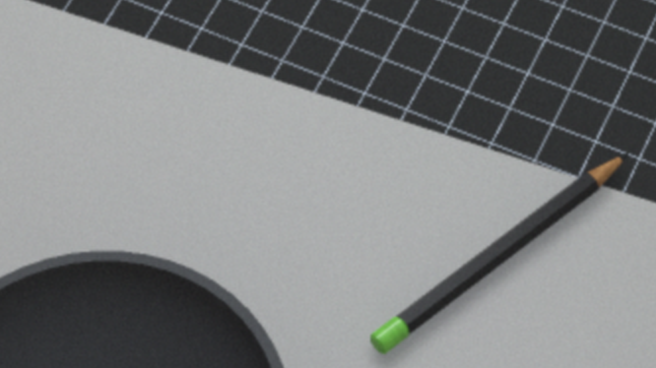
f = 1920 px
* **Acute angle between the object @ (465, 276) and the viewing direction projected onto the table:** 51 degrees
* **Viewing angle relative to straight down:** 31 degrees
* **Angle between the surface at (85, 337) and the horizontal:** 41 degrees
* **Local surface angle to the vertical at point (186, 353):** 48 degrees
